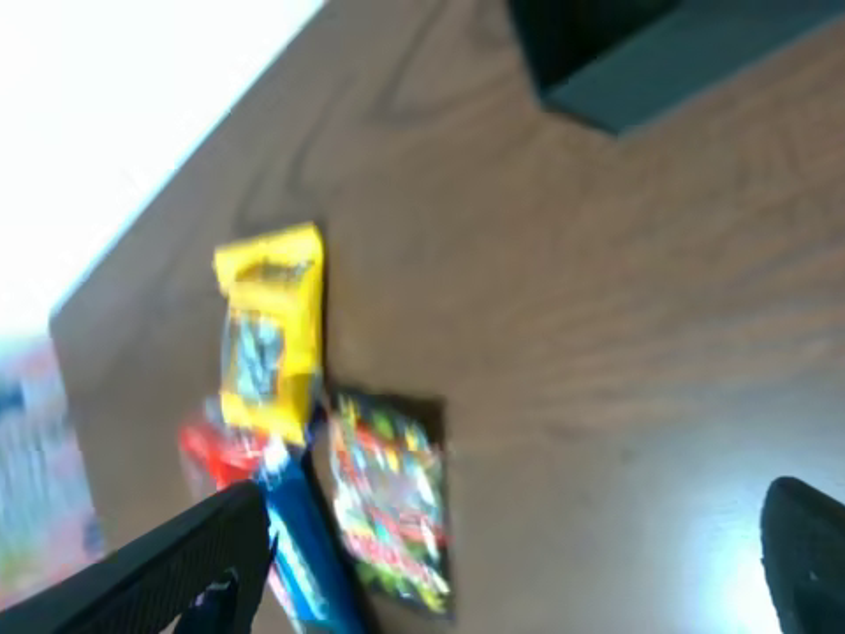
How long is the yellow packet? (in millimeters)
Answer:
around 156 mm
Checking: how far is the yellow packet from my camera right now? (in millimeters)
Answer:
around 450 mm
